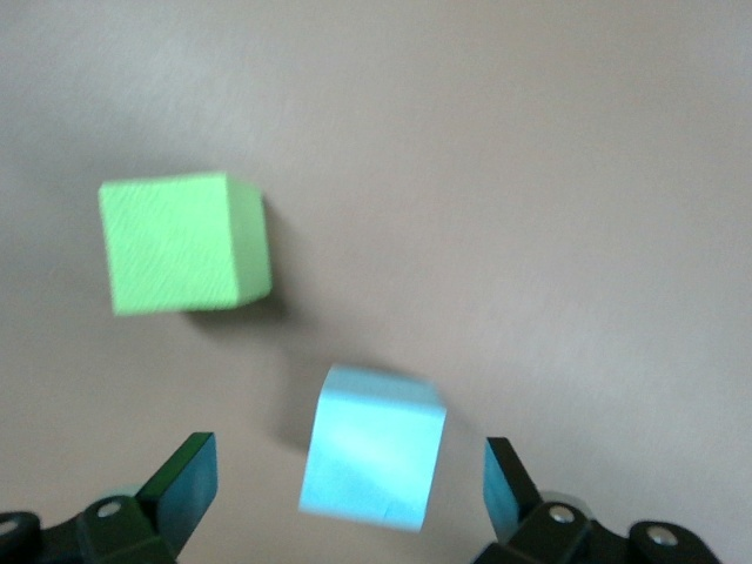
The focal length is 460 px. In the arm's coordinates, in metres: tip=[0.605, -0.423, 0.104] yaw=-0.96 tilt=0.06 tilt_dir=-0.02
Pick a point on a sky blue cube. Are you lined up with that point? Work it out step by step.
Sky blue cube: at (373, 447)
Where the gripper would land: (354, 414)
Gap right in the image ≈ 0.009 m
Gap up in the image ≈ -0.016 m
Image right, in the arm's axes = (cos(yaw), sin(yaw)) = (cos(-0.96), sin(-0.96)) = (0.574, -0.819)
Image up, in the arm's axes = (-sin(yaw), cos(yaw)) = (0.819, 0.574)
Move = gap right × image right + gap up × image up = 0.009 × (0.574, -0.819) + (-0.016) × (0.819, 0.574) = (-0.008, -0.017) m
Goal = tip + move = (0.605, -0.423) + (-0.008, -0.017) = (0.597, -0.440) m
Length of the move = √((-0.008)² + (-0.017)²) = 0.019 m
Lined up (within 0.02 m)? 0.019 < 0.02, so yes
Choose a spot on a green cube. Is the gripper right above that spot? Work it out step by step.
Green cube: at (182, 243)
Where the gripper would land: (354, 414)
Gap right in the image ≈ -0.078 m
Gap up in the image ≈ 0.083 m
Image right, in the arm's axes = (cos(yaw), sin(yaw)) = (cos(-0.96), sin(-0.96)) = (0.574, -0.819)
Image up, in the arm's axes = (-sin(yaw), cos(yaw)) = (0.819, 0.574)
Move = gap right × image right + gap up × image up = -0.078 × (0.574, -0.819) + 0.083 × (0.819, 0.574) = (0.023, 0.112) m
Goal = tip + move = (0.605, -0.423) + (0.023, 0.112) = (0.628, -0.311) m
Length of the move = √(0.023² + 0.112²) = 0.114 m
Lined up (within 0.02 m)? 0.114 ≥ 0.02, so no
